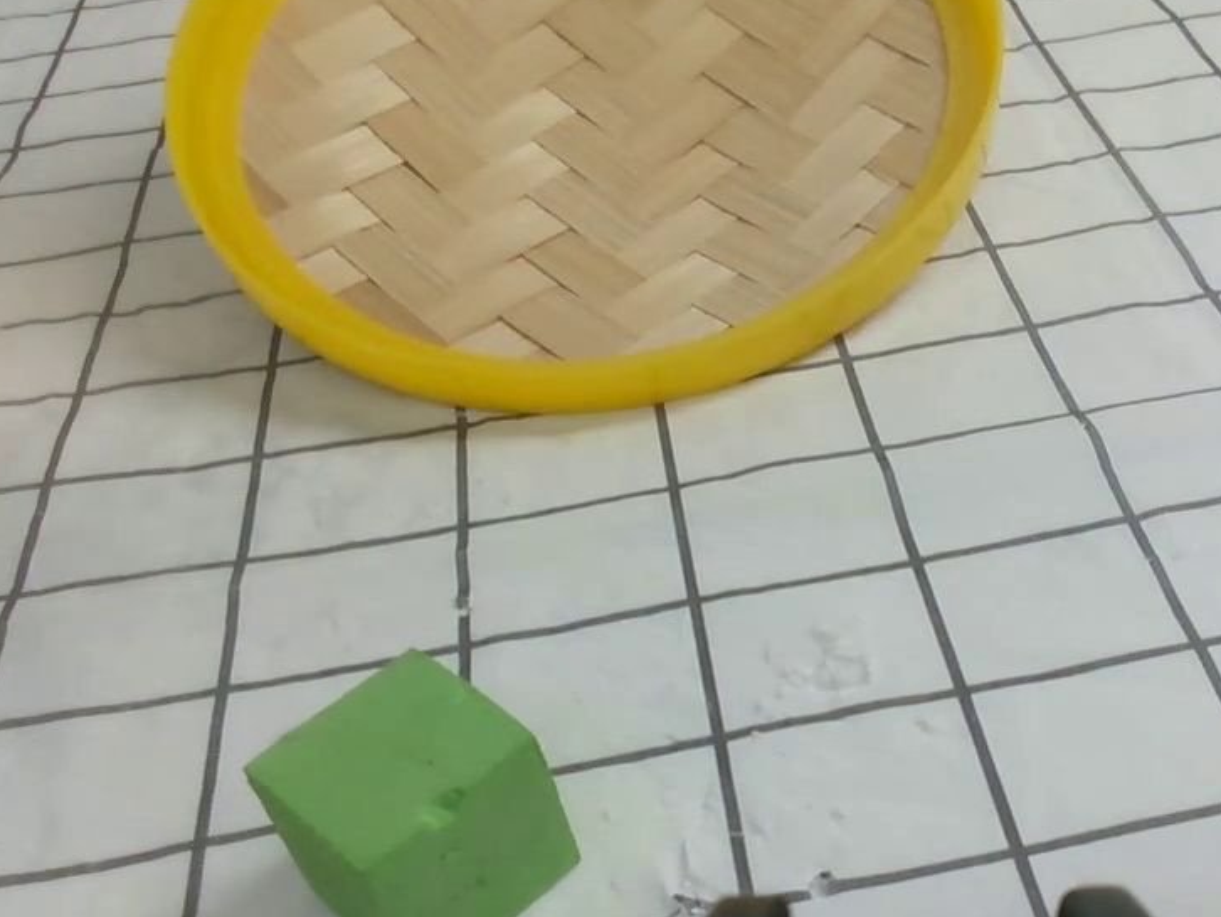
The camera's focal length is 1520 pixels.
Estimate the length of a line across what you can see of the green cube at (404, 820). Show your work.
Physical span ≈ 4.4 cm
Edges: (318, 894), (519, 723)
Apparent span = √((519 - 318)² + (894 - 723)²) = 264 px
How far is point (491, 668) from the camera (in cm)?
29.9
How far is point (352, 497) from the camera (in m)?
0.344
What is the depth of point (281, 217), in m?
0.390
